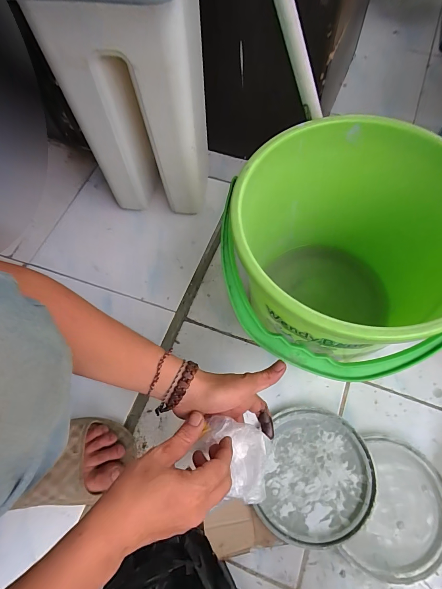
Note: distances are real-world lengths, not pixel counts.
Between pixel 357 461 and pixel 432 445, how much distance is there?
128 millimetres

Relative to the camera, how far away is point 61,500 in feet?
1.28

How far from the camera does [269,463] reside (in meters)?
0.44

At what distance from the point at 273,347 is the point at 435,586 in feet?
1.24

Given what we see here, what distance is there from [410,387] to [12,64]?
0.91 m

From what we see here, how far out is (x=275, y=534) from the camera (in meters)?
0.39

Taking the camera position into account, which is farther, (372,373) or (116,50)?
(116,50)

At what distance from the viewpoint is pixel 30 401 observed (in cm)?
14.6

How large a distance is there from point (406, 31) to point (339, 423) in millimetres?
1241

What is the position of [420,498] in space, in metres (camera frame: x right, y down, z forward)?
(0.283, 0.291, 0.411)

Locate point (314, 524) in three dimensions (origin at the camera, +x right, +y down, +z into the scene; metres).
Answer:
(0.125, 0.308, 0.392)

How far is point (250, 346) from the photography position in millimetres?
536

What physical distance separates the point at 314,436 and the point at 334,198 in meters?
0.36

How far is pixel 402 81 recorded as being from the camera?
1.03 meters

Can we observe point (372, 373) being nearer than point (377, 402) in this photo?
Yes

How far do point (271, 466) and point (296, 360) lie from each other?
0.18m

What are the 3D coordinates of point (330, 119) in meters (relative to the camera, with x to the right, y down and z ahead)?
(0.136, -0.212, 0.399)

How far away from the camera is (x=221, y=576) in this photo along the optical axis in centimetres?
34.4

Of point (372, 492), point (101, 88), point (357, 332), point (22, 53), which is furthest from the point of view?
point (22, 53)

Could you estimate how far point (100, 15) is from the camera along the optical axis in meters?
0.35

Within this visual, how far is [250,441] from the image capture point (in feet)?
1.10

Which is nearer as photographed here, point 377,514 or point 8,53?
point 377,514

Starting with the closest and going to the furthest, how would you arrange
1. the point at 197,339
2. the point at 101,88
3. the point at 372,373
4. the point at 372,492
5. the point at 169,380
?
the point at 169,380
the point at 372,373
the point at 372,492
the point at 101,88
the point at 197,339
